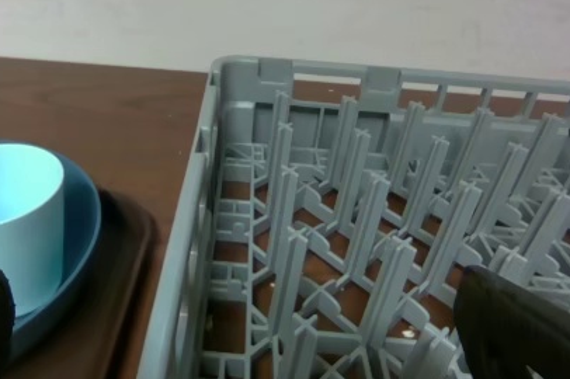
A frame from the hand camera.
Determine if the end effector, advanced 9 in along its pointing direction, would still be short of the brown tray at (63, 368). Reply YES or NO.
NO.

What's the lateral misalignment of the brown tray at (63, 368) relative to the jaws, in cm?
Left by 8.7 cm.

